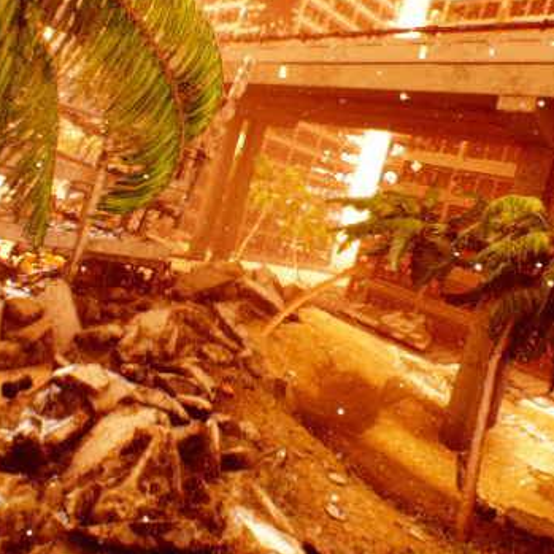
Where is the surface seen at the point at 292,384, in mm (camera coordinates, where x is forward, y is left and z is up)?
(26372, -566, -4971)

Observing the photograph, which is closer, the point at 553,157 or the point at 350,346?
the point at 553,157

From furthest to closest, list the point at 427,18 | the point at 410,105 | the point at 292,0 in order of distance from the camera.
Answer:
the point at 292,0
the point at 427,18
the point at 410,105

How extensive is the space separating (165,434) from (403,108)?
26.3 m

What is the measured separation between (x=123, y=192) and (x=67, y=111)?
17.9 meters

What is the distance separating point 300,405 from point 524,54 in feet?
63.4

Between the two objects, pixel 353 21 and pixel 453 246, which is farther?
pixel 353 21

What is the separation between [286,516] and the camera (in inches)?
541

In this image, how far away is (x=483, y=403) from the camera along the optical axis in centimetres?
1872

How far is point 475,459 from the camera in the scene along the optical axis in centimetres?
1828

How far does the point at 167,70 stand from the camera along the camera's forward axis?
14.1ft

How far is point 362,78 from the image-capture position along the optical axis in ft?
96.9

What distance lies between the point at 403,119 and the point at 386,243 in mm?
15679

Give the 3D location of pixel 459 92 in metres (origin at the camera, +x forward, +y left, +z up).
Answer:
(26.01, -9.17, 9.51)

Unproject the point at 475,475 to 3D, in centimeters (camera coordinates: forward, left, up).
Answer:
(1821, -597, -590)

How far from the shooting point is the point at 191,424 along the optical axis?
47.7 feet

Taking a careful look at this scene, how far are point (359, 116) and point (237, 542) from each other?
3269 centimetres

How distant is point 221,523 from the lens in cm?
1186

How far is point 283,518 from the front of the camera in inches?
527

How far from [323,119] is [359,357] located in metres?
21.1

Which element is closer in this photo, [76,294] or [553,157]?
[76,294]

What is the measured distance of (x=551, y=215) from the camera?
30.2 m

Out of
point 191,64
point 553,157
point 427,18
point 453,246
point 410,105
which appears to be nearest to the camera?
point 191,64
